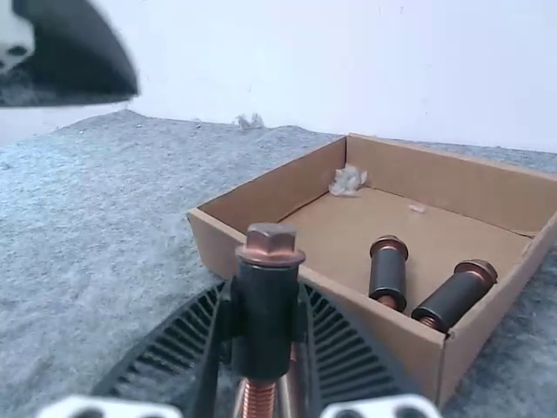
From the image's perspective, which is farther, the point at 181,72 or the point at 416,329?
the point at 181,72

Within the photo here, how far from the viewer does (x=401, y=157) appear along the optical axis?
283mm

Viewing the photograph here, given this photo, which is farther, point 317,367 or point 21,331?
point 21,331

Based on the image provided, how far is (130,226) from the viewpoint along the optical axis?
306 mm

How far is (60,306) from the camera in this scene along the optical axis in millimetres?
226

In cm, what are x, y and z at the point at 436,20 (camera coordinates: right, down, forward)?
(13.7, -17.4, 36.2)

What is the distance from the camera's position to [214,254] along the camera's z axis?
0.731ft

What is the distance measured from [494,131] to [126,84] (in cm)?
34.7

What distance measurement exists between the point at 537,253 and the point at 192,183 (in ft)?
0.93

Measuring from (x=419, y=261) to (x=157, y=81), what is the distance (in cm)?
50.9

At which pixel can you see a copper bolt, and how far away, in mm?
(271, 245), 112 mm

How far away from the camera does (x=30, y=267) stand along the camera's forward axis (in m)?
0.27

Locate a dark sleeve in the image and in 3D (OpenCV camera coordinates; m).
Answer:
(265, 325), at (-0.006, 0.034, 0.114)

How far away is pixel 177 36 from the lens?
53.6 cm

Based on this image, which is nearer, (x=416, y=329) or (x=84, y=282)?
(x=416, y=329)

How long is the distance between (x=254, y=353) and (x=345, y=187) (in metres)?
0.21

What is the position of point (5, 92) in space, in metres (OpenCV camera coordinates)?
(-0.097, -0.040, 0.135)

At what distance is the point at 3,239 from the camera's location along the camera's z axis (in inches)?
12.14

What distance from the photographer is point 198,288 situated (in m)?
0.23
